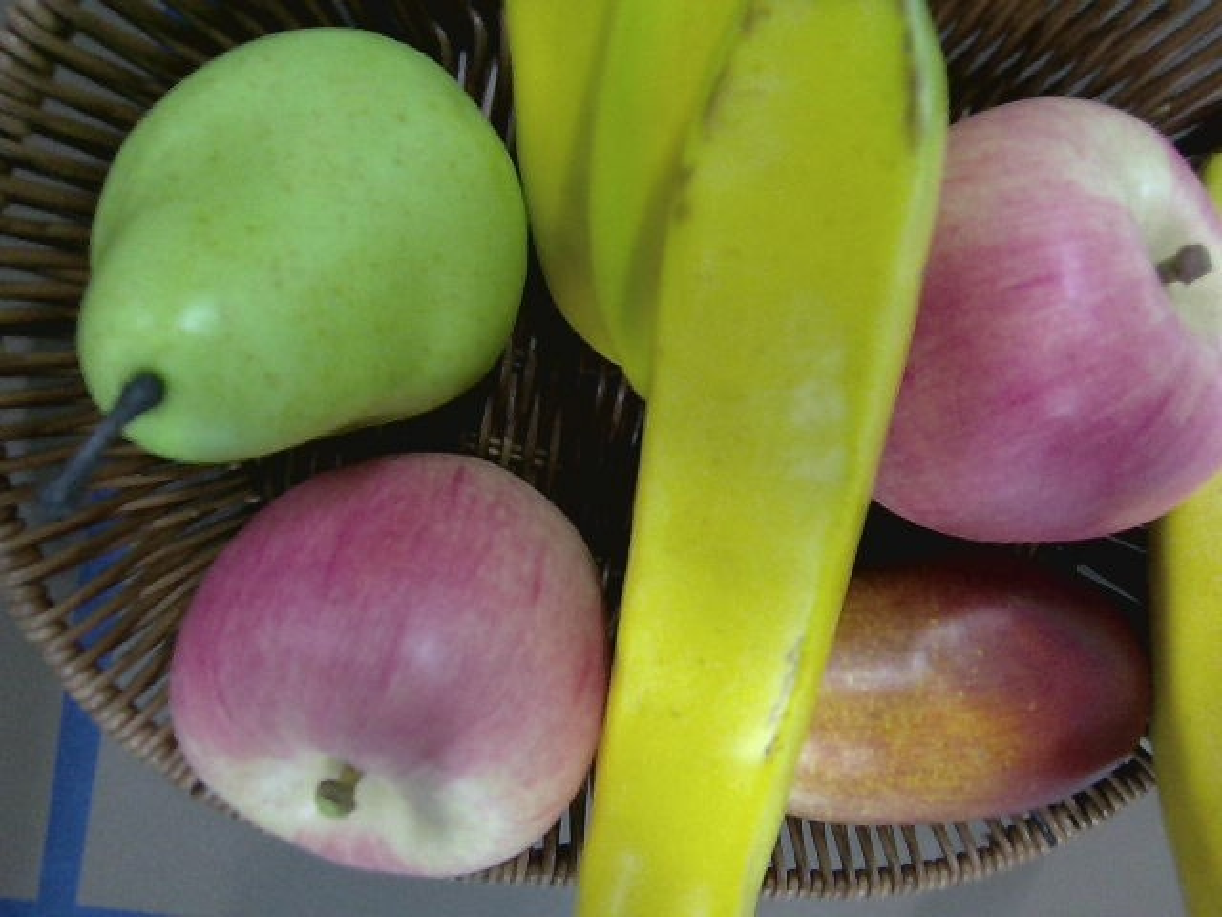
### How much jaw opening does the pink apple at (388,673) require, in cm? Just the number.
7.6

